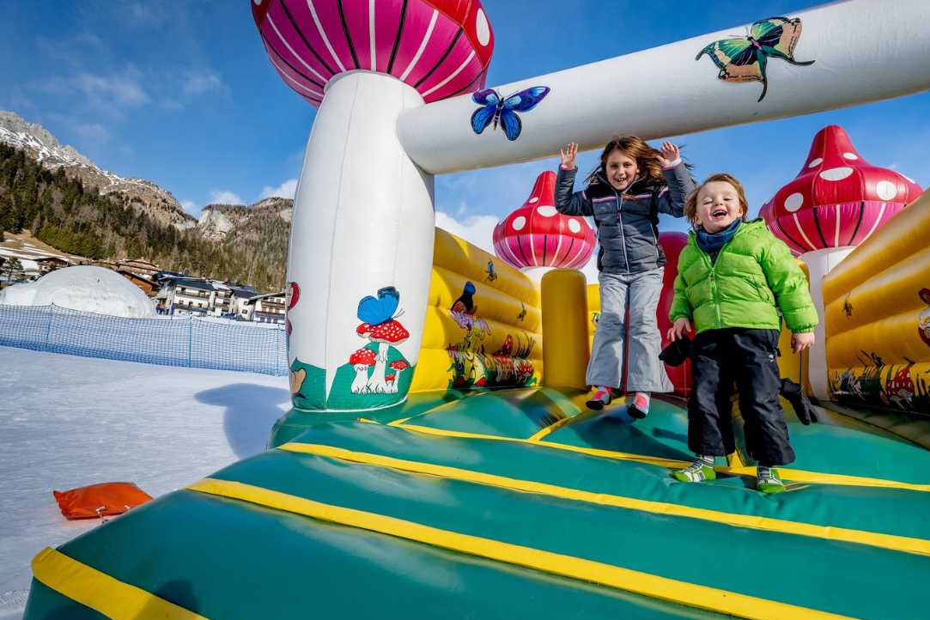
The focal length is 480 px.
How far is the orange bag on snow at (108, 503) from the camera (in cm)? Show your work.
Edge pixels: (59, 510), (150, 495)
True span ~ 29.1 cm
Apparent span = sqrt((150 - 59)**2 + (510 - 495)**2) = 92 px
Distance = focal length * true span / apparent span = 480 * 29.1 / 92 = 151.8 cm
